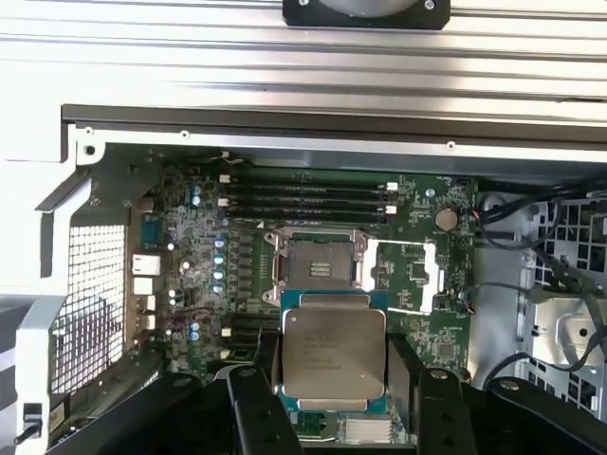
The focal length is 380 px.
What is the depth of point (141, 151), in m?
0.261
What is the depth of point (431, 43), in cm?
19.1
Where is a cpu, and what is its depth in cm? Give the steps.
Position in the image: (335, 354)
Edges: (330, 410), (331, 292)
Span in the image = √((331 − 330)² + (410 − 292)²) = 118 px
Physical span ≈ 4.9 cm
Depth = focal length × physical span ÷ span in the image = 380 × 4.9 ÷ 118 = 15.8 cm
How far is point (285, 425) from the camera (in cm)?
8.5
